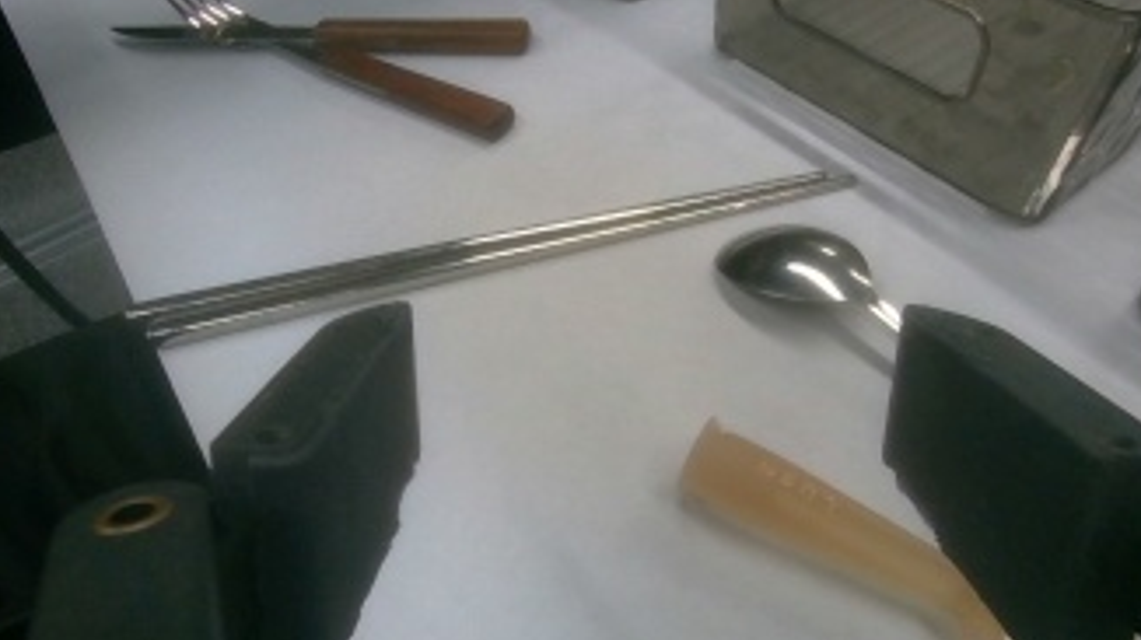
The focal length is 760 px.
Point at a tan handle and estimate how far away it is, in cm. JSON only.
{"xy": [740, 480], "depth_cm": 18.3}
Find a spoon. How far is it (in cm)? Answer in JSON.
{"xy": [792, 264], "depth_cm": 23.5}
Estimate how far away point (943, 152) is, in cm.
25.5
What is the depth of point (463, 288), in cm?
24.9
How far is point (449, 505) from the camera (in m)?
0.201
